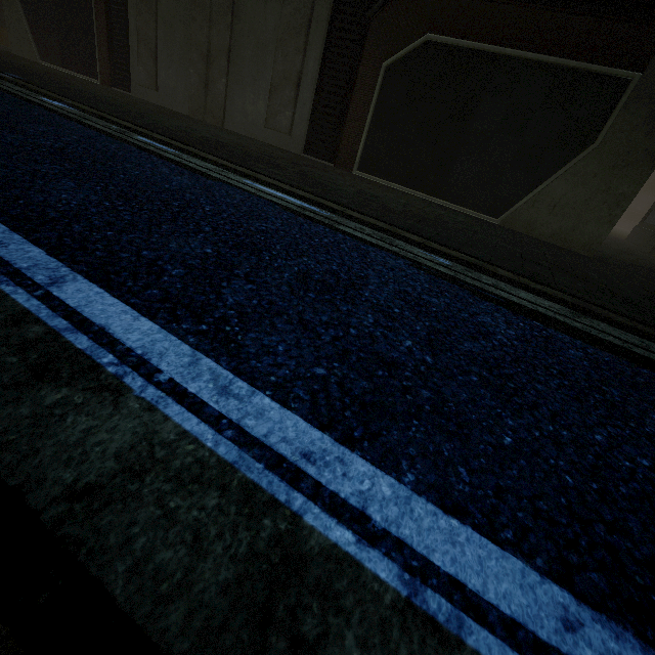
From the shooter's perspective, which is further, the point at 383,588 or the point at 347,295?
the point at 347,295

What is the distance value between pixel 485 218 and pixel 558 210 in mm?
1492

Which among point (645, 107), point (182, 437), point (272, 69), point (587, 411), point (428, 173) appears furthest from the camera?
point (272, 69)

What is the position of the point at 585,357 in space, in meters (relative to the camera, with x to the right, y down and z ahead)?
(2.00, 0.23, 2.54)

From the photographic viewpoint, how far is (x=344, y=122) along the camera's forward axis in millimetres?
9008

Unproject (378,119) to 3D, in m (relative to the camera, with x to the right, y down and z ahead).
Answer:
(1.33, -5.48, 8.61)

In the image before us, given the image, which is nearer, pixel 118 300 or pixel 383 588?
pixel 383 588

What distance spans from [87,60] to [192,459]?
18.3m

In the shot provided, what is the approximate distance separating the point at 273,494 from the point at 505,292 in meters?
3.33

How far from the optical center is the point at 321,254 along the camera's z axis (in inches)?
116

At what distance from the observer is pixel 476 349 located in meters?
2.16

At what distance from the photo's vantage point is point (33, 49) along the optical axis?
14.0 meters

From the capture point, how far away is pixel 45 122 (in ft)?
15.0

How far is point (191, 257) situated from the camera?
2207 millimetres

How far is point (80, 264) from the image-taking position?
69.9 inches

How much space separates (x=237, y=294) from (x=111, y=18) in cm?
1603

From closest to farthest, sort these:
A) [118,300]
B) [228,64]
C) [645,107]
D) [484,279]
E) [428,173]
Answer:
[118,300] < [484,279] < [645,107] < [428,173] < [228,64]

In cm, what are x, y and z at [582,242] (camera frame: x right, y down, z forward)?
(580, -194, 744)

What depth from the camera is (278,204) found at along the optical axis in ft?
13.5

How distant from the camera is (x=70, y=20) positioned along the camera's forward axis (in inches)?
492

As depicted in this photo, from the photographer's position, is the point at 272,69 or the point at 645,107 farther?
the point at 272,69

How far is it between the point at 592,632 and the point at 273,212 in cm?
380

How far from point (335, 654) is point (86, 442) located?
2.86 feet
